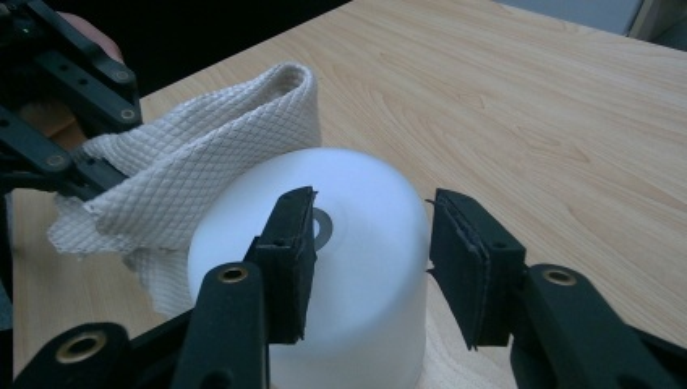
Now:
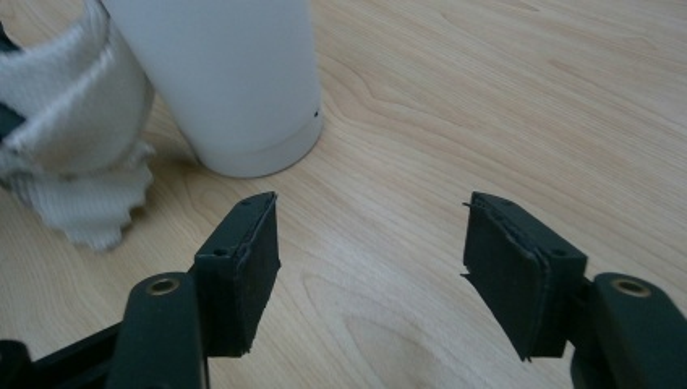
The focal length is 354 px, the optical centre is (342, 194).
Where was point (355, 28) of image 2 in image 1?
hidden
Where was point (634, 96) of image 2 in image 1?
out of view
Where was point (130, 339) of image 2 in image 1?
on the gripper
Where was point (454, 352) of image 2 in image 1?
out of view
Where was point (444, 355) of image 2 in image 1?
out of view
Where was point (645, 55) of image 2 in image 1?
out of view
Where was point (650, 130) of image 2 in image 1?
out of view
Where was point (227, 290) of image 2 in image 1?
on the gripper
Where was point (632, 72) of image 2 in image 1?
out of view
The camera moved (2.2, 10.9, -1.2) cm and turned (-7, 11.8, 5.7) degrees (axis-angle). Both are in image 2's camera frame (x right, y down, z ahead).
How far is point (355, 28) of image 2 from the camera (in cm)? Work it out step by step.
Same point in image 1: hidden, so can't triangulate
Depth by eye ≈ 27.7 cm
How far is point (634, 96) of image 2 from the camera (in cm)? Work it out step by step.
Same point in image 1: out of view, so can't triangulate
Depth by eye ≈ 22.1 cm
